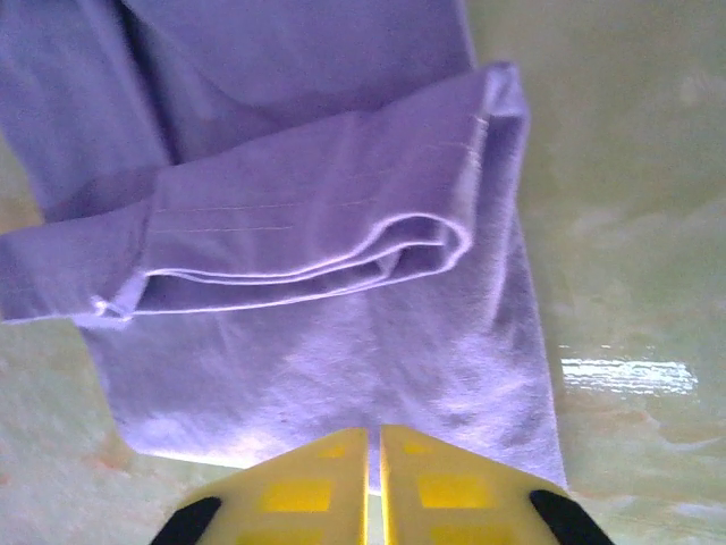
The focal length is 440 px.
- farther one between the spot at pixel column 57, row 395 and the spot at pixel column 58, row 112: the spot at pixel column 57, row 395
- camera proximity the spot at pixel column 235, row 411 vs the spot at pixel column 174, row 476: the spot at pixel column 235, row 411
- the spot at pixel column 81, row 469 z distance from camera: 324 millimetres
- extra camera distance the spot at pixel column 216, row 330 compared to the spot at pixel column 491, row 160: 65 millimetres
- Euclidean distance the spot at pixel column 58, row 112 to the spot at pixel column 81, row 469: 266 millimetres
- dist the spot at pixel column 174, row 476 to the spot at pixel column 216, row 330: 142 millimetres
